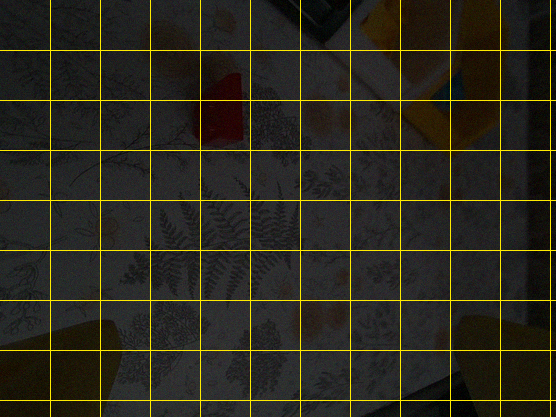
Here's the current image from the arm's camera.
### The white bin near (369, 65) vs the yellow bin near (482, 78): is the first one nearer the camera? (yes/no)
yes

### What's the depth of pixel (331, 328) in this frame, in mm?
334 mm

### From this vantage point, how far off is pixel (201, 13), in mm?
253 mm

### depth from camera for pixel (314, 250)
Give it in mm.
322 mm

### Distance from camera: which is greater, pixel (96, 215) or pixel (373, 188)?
pixel (373, 188)

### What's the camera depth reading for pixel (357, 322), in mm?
359 mm

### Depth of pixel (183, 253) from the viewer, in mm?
243 mm

